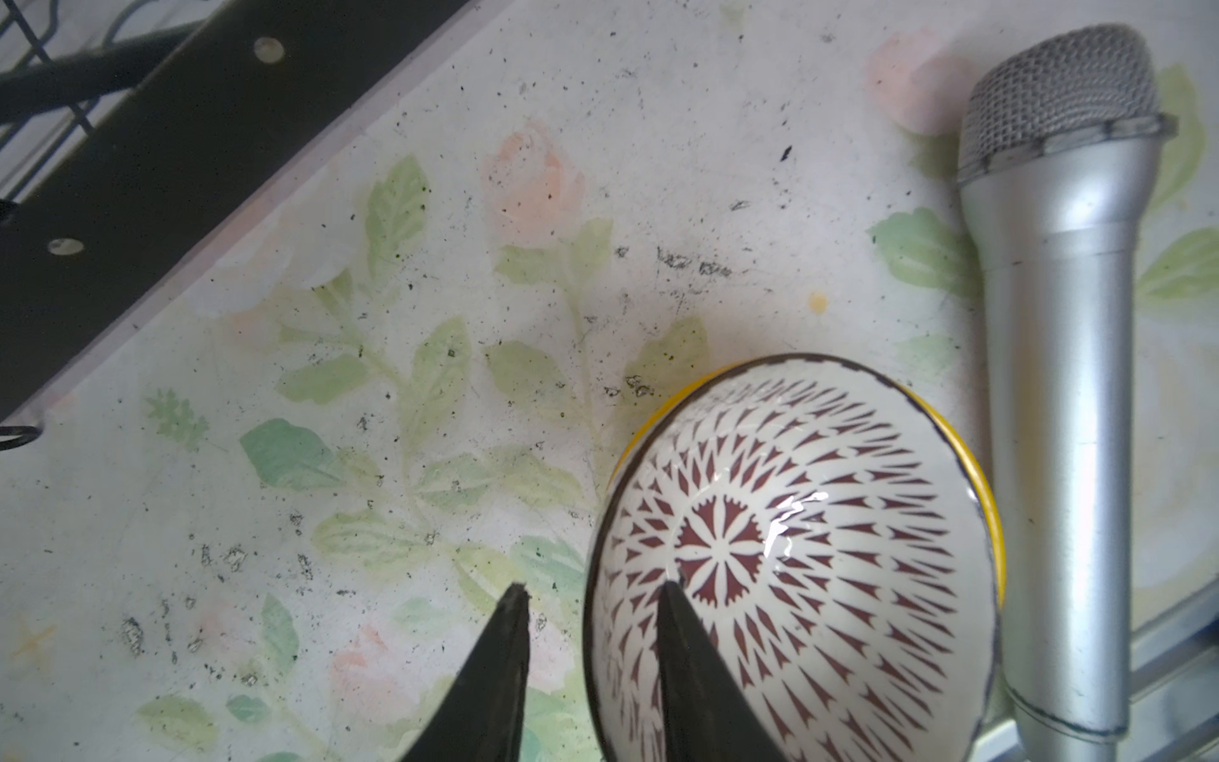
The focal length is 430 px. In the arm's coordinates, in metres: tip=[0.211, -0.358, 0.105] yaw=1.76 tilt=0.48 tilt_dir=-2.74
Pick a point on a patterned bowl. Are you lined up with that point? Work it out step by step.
Patterned bowl: pixel (802, 496)
Going straight down, the gripper lands at: (592, 603)
Error right in the picture: about 0.065 m
Error up in the picture: about 0.010 m
Picture right, in the arm's axes = (cos(yaw), sin(yaw)) = (cos(1.76), sin(1.76)) = (-0.188, 0.982)
Picture up, in the arm's axes = (-sin(yaw), cos(yaw)) = (-0.982, -0.188)
Move = error right * picture right + error up * picture up = 0.065 * (-0.188, 0.982) + 0.010 * (-0.982, -0.188) = (-0.022, 0.062) m
Goal = tip + move = (0.211, -0.358) + (-0.022, 0.062) = (0.189, -0.296) m
Distance to move = sqrt((-0.022)^2 + 0.062^2) = 0.066 m
Lined up (within 0.02 m)? 0.066 >= 0.02, so no
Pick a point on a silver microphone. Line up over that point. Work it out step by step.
Silver microphone: pixel (1064, 131)
Going straight down, the gripper lands at: (592, 603)
Error right in the picture: about 0.136 m
Error up in the picture: about 0.114 m
Picture right, in the arm's axes = (cos(yaw), sin(yaw)) = (cos(1.76), sin(1.76)) = (-0.188, 0.982)
Picture up, in the arm's axes = (-sin(yaw), cos(yaw)) = (-0.982, -0.188)
Move = error right * picture right + error up * picture up = 0.136 * (-0.188, 0.982) + 0.114 * (-0.982, -0.188) = (-0.138, 0.112) m
Goal = tip + move = (0.211, -0.358) + (-0.138, 0.112) = (0.073, -0.246) m
Distance to move = sqrt((-0.138)^2 + 0.112^2) = 0.178 m
Lined up already (within 0.02 m)? 0.178 >= 0.02, so no
